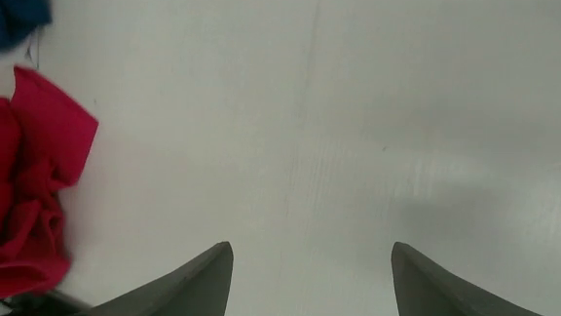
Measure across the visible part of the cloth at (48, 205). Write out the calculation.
True size: about 28.8 cm
Opposite edges: (48, 82), (48, 290)
Size in pixels = 290 - 82 = 208 px
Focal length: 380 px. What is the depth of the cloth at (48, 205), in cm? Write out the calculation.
Depth = focal length * true size / size in pixels = 380 * 28.8 / 208 = 52.6 cm
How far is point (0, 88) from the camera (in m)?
0.569
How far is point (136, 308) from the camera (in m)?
0.082
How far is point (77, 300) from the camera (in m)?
0.524
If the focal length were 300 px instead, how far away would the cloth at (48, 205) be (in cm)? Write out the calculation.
Depth = focal length * true size / size in pixels = 300 * 28.8 / 208 = 41.5 cm
